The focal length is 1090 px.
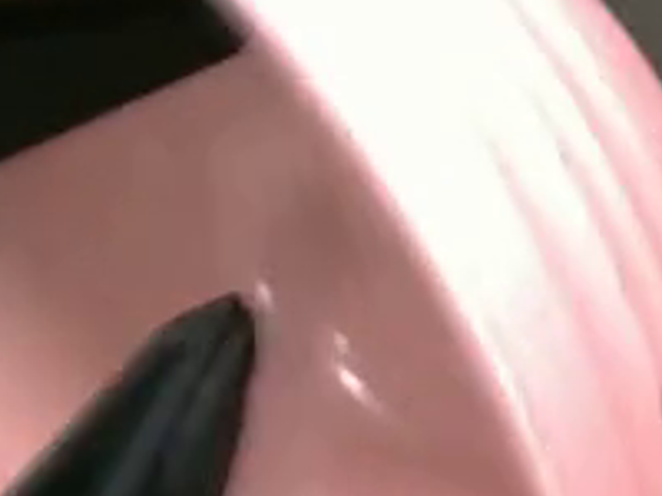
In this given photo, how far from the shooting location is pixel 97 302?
19.3cm

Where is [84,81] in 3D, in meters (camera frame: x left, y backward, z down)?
(0.030, -0.152, -0.021)

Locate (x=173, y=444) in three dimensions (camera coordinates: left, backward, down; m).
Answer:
(0.014, -0.105, 0.019)

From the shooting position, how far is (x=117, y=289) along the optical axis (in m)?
0.192

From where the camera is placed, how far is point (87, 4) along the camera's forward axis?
0.149 metres

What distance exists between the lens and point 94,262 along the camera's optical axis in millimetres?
191

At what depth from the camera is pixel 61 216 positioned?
18.8 centimetres

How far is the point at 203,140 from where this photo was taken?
0.587ft

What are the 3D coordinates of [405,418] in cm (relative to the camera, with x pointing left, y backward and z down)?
(-1.3, -17.8, 2.8)

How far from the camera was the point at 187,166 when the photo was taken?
181 millimetres

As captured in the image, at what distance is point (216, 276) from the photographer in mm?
188

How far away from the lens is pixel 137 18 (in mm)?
148
